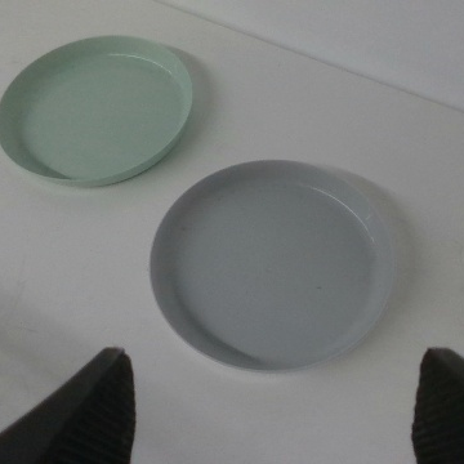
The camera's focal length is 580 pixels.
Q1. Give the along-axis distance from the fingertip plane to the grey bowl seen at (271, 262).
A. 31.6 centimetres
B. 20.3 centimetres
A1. A. 31.6 centimetres

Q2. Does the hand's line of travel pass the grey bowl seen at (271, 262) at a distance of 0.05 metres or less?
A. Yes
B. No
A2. B. No

